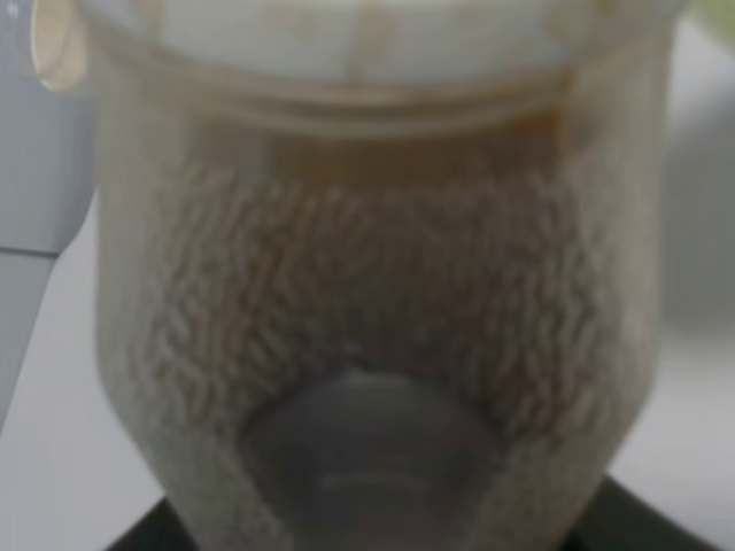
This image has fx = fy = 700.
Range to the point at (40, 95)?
The point at (40, 95) sits about 44.6 cm away.
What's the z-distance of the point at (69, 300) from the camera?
I'd estimate 46.5 cm.
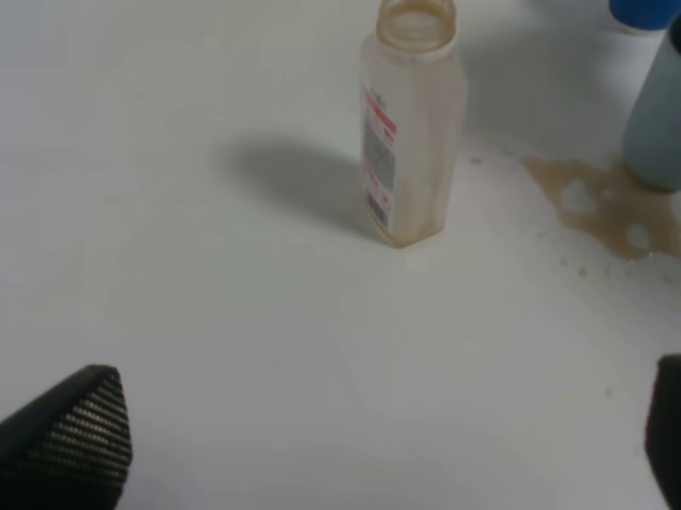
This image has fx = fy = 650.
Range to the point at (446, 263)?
The point at (446, 263) sits about 38.1 cm away.
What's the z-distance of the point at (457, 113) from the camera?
I'd estimate 31.9 cm.
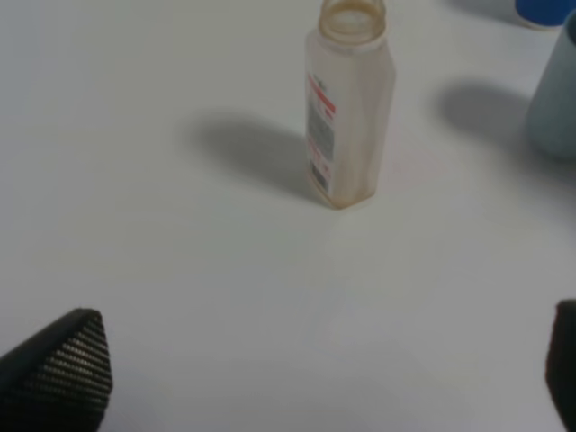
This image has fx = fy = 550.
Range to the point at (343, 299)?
The point at (343, 299) sits about 34.4 cm away.
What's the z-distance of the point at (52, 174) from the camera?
I'd estimate 41.7 cm.
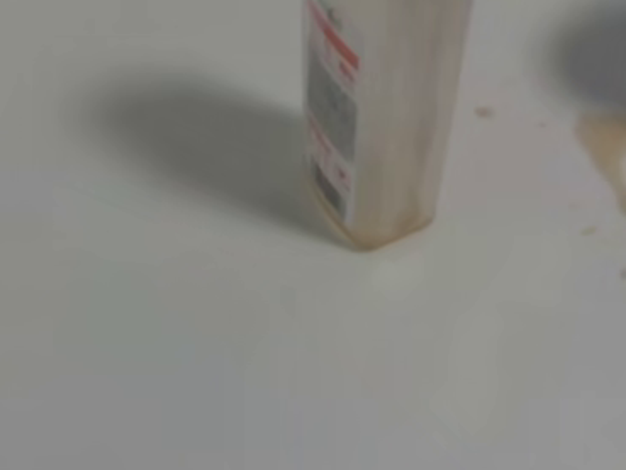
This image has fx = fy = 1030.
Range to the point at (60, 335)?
The point at (60, 335) sits about 36.4 cm away.
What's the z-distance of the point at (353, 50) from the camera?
I'd estimate 31.5 cm.
